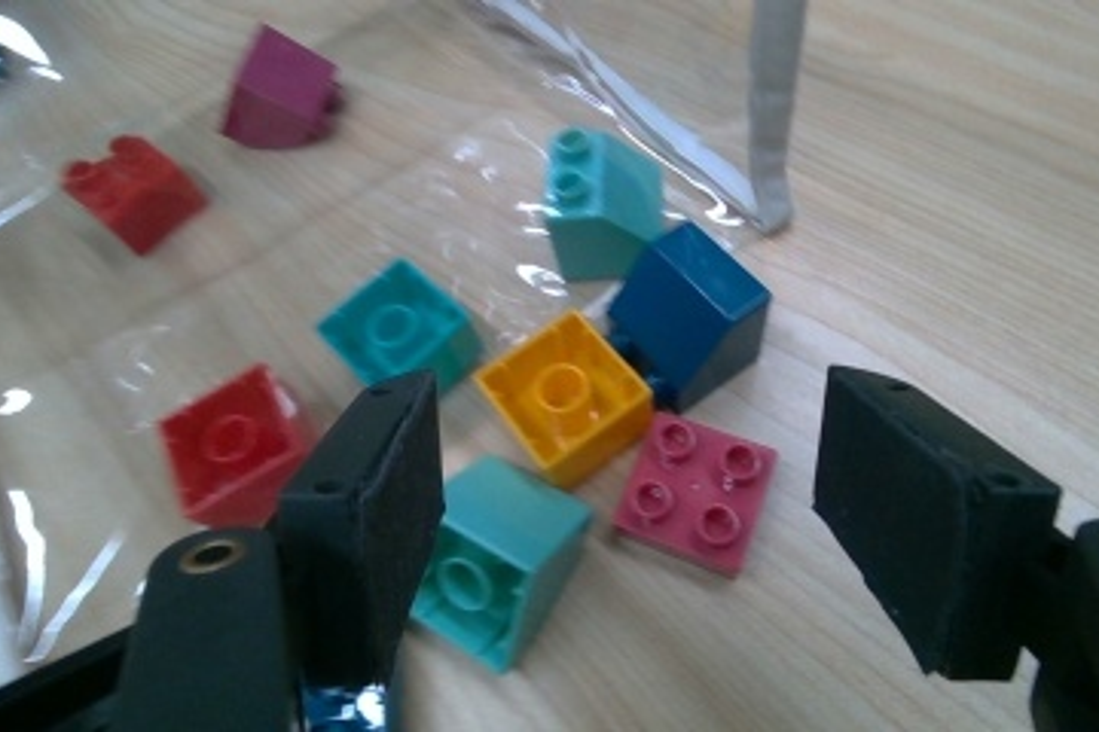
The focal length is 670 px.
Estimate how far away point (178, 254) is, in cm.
23.3
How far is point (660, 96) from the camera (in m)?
0.237
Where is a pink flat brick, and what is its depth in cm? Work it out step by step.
Pixel: (697, 492)
Edges: (634, 472), (758, 515)
Size in the image = √((758 − 634)² + (515 − 472)²) = 131 px
Actual size ≈ 3.0 cm
Depth = focal length × actual size ÷ size in the image = 670 × 3.0 ÷ 131 = 15.3 cm
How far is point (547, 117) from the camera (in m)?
0.238
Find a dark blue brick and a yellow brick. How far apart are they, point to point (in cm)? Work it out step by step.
Dark blue brick: at (691, 312), depth ≈ 16.0 cm
Yellow brick: at (566, 394), depth ≈ 16.6 cm
Offset in the image plane ≈ 3.6 cm
Depth offset = 16.6 − 16.0 = 0.6 cm
Total distance = √(offset in the image plane² + depth offset²) = √(3.6² + 0.6²) = 3.6 cm
